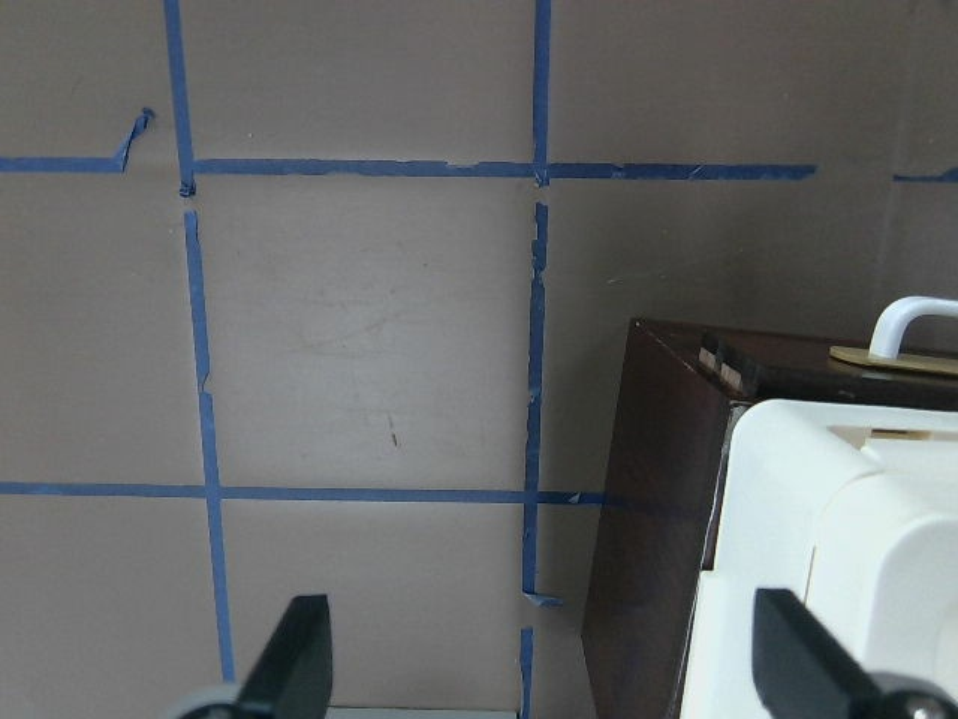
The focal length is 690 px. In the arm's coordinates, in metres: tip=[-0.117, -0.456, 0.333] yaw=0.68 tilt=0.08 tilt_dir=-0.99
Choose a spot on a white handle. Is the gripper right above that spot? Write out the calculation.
White handle: pixel (903, 310)
Where the gripper would land: (507, 351)
Offset right in the image ≈ 0.193 m
Offset up in the image ≈ 0.040 m
Image right, in the arm's axes = (cos(yaw), sin(yaw)) = (cos(0.68), sin(0.68)) = (0.778, 0.629)
Image up, in the arm's axes = (-sin(yaw), cos(yaw)) = (-0.629, 0.778)
Move = offset right × image right + offset up × image up = 0.193 × (0.778, 0.629) + 0.040 × (-0.629, 0.778) = (0.125, 0.153) m
Goal = tip + move = (-0.117, -0.456) + (0.125, 0.153) = (0.008, -0.303) m
Length of the move = √(0.125² + 0.153²) = 0.198 m
Lined up (within 0.02 m)? 0.198 ≥ 0.02, so no
